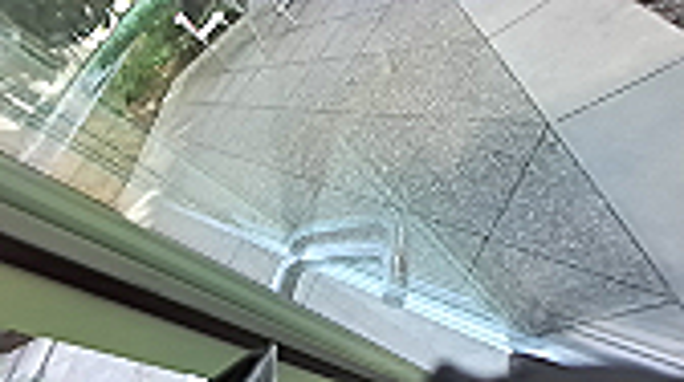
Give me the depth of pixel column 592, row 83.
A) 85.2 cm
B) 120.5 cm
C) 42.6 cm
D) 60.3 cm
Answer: B
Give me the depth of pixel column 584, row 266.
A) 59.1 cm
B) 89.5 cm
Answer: B
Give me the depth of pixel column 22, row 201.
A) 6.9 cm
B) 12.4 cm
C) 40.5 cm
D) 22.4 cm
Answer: D
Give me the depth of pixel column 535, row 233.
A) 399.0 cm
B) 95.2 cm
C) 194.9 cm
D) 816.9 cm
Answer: B
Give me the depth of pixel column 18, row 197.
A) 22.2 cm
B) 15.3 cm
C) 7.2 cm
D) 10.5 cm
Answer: A
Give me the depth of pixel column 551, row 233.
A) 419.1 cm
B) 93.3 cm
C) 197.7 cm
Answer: B
